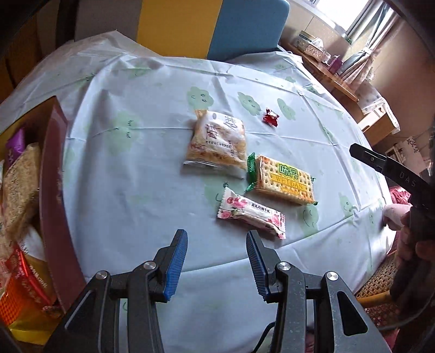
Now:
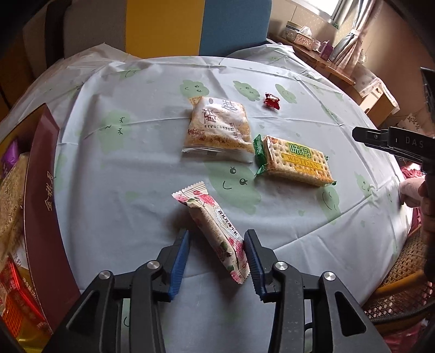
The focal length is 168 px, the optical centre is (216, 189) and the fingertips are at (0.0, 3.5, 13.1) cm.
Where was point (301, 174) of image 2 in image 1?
[285, 194]
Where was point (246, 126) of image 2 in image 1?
[243, 144]
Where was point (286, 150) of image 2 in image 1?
[275, 170]
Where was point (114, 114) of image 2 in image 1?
[123, 116]
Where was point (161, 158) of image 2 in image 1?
[164, 166]
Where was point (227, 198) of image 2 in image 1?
[218, 209]
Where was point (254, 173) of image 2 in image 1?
[244, 189]
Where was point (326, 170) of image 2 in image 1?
[310, 191]
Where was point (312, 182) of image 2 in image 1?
[295, 201]
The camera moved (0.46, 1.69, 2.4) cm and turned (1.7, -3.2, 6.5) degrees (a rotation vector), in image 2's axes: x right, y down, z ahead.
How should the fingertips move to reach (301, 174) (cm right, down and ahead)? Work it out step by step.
In image 1: (285, 194)
Lens distortion: small
Without the rotation = (285, 194) rotated by (-1.7, 3.2, -6.5) degrees = (297, 191)
Shift in y = 191 - 174 = 17 px
Pixels from centre = 191 - 189 = 2 px
Depth = (focal length * move down - pixels from centre * move ahead) / shift = (168 * 1.69 - 2 * 2.4) / 17 = (283.92 - 4.8) / 17 = 279.12 / 17 = 16.4 cm
Right of the camera ≈ 9.2 cm
Down from the camera ≈ -1.7 cm
Offset = (right, down, depth) - fingertips = (9.2, -1.7, 16.4) - (0.0, 3.5, 13.1) = (9.2, -5.2, 3.3) cm
Would the fingertips close on that exact spot? no
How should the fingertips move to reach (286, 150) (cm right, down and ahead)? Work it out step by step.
In image 1: (275, 170)
Lens distortion: too large to triangulate
Depth by eye ≈ 17.0 cm
Right of the camera ≈ 7.7 cm
Down from the camera ≈ -4.3 cm
Offset = (right, down, depth) - fingertips = (7.7, -4.3, 17.0) - (0.0, 3.5, 13.1) = (7.7, -7.8, 3.9) cm
Would the fingertips close on that exact spot? no
